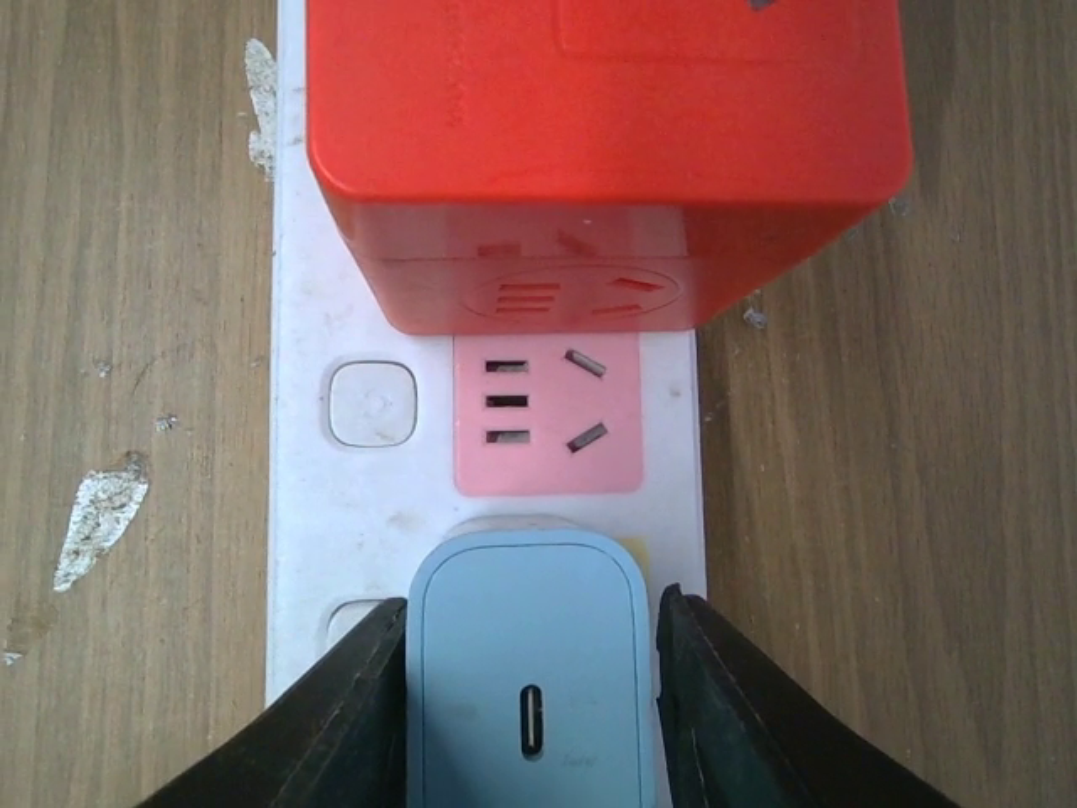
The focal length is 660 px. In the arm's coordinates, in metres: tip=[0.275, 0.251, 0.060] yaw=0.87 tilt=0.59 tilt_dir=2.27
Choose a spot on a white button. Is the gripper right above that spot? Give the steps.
White button: pixel (372, 394)
Where the gripper would land: (544, 633)
Error right in the image: about -0.028 m
Error up in the image: about 0.038 m
Image right, in the arm's axes = (cos(yaw), sin(yaw)) = (cos(0.87), sin(0.87)) = (0.645, 0.764)
Image up, in the arm's axes = (-sin(yaw), cos(yaw)) = (-0.764, 0.645)
Move = error right * image right + error up * image up = -0.028 * (0.645, 0.764) + 0.038 * (-0.764, 0.645) = (-0.047, 0.003) m
New position = tip + move = (0.275, 0.251) + (-0.047, 0.003) = (0.228, 0.254) m
Length of the move = sqrt((-0.047)^2 + 0.003^2) = 0.047 m
Lined up (within 0.02 m)? 0.047 >= 0.02, so no
